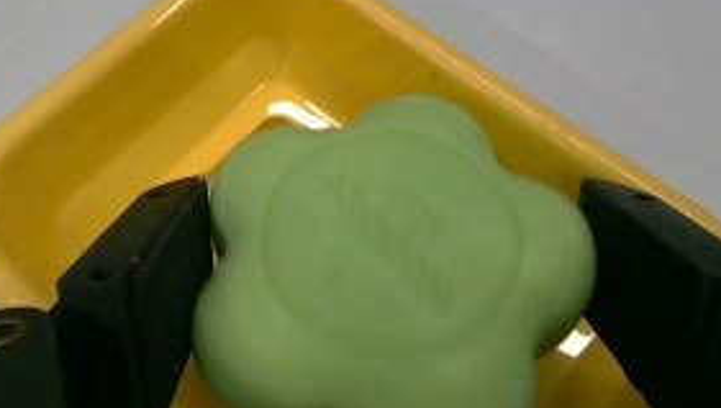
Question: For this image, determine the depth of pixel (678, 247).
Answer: 72 mm

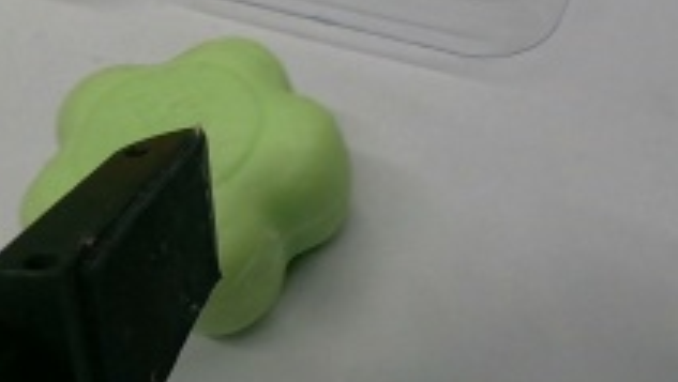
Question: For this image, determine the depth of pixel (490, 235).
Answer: 159 mm

